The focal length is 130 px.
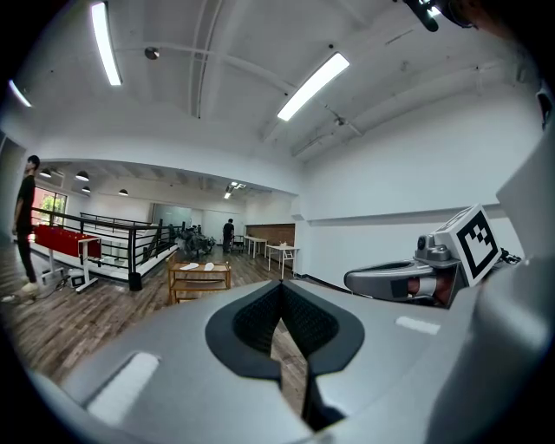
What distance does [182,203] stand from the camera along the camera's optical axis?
528.0 cm

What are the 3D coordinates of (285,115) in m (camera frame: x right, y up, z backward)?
(0.090, 1.514, -1.643)

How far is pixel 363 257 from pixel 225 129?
3.766 meters

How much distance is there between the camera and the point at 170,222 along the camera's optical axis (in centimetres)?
518.1

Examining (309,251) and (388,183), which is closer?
(388,183)

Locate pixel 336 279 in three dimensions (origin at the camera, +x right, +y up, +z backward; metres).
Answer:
(1.184, -1.275, -2.437)

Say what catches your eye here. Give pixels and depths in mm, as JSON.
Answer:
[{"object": "slippers", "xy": [191, 266], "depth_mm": 1279}]

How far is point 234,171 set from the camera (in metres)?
2.511

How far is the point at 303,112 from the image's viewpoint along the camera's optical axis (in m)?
2.016

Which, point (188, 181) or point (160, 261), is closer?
point (160, 261)

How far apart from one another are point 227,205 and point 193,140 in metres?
4.419

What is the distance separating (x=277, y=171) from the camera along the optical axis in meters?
3.016

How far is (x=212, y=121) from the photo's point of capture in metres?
2.260

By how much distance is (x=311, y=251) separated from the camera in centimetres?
313.7

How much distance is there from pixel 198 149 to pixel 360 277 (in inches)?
117.92

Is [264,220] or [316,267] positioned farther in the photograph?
[264,220]

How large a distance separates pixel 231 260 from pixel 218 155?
11.269 feet

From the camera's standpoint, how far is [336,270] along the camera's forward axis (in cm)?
247.5
